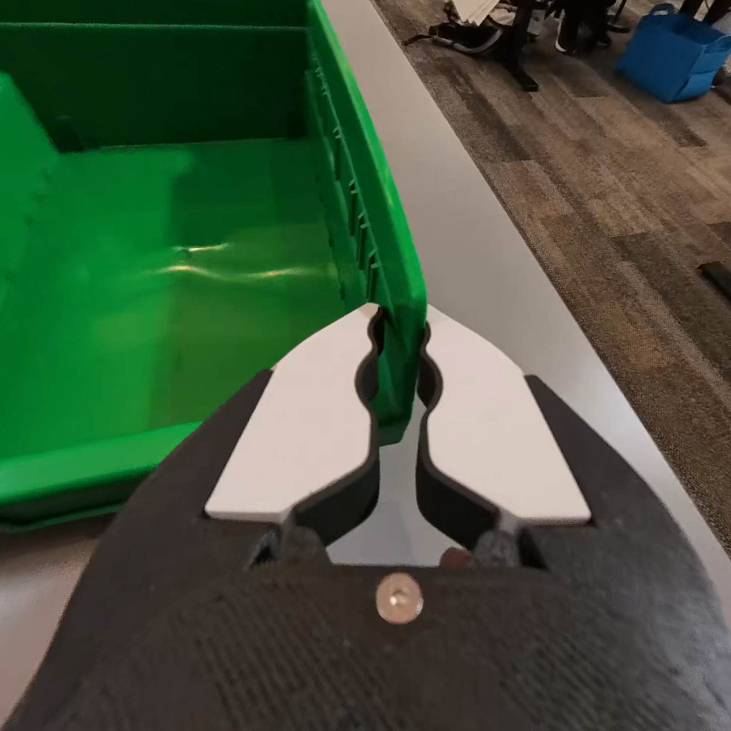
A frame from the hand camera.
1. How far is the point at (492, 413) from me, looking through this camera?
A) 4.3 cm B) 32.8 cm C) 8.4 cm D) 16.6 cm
C) 8.4 cm
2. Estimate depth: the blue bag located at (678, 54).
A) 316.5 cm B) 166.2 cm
B) 166.2 cm
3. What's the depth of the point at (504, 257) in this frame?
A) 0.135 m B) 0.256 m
B) 0.256 m
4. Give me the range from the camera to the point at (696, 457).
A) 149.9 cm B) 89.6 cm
B) 89.6 cm
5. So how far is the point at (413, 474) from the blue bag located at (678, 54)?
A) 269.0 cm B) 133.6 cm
A) 269.0 cm
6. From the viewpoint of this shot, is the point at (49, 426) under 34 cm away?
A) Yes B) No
A) Yes
